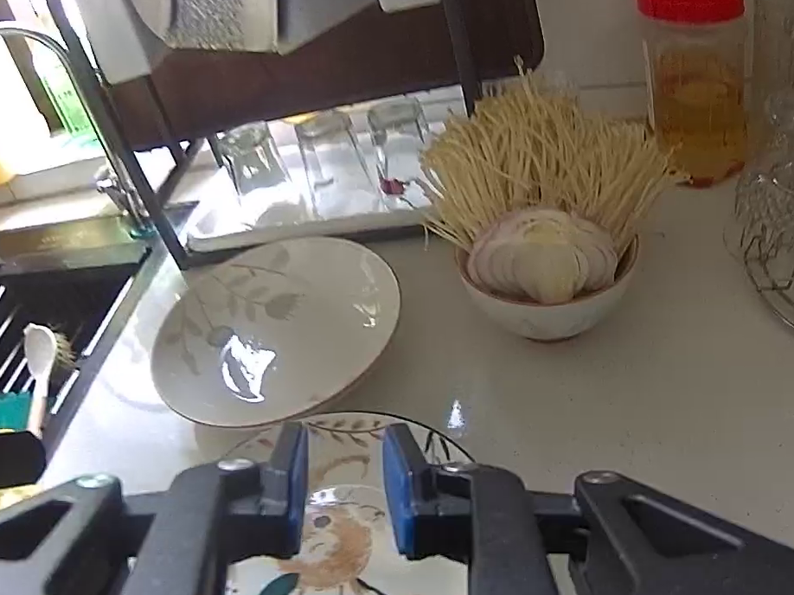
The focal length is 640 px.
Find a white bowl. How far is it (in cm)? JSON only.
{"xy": [524, 317], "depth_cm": 35.6}
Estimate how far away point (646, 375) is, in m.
0.360
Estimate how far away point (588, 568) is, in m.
0.078
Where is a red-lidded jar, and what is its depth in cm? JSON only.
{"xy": [697, 28], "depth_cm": 40.6}
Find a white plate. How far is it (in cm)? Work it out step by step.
Pixel: (269, 333)
Edge pixels: (152, 373), (399, 290)
Size in the image = √((399 - 152)² + (373 - 290)²) = 261 px
Actual size ≈ 18.3 cm
Distance = focal length × actual size / size in the image = 640 × 18.3 / 261 = 44.9 cm
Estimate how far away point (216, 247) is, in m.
0.567
